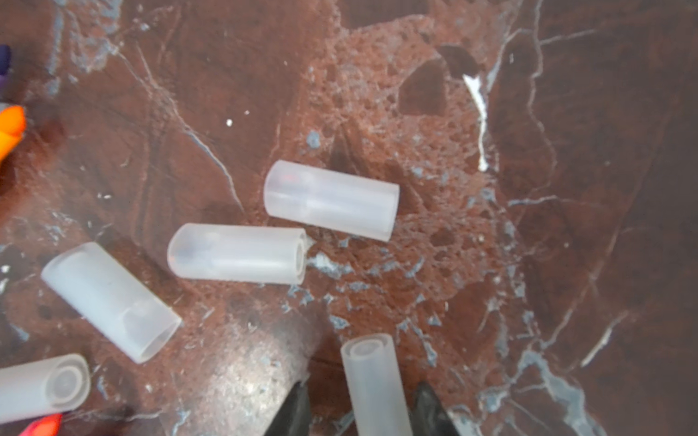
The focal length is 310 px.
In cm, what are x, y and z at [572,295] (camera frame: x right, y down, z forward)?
(6.7, 2.2, 9.2)

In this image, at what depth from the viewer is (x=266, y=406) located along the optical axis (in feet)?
0.330

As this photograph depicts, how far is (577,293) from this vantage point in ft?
0.302

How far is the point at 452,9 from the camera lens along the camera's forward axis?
0.093 meters

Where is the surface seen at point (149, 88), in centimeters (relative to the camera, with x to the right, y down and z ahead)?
(-6.4, -3.9, 10.1)

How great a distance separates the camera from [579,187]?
0.091 meters

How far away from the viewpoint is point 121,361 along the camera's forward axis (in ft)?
0.342

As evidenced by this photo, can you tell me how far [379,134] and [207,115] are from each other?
55mm

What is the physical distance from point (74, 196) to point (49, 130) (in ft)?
0.072

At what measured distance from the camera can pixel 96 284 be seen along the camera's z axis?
0.091m

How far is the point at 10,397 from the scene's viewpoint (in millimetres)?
96

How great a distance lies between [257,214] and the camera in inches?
3.91

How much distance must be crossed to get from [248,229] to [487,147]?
0.075 m

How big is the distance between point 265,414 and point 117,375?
51 mm

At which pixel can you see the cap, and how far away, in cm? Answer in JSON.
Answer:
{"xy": [377, 399], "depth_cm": 9.5}
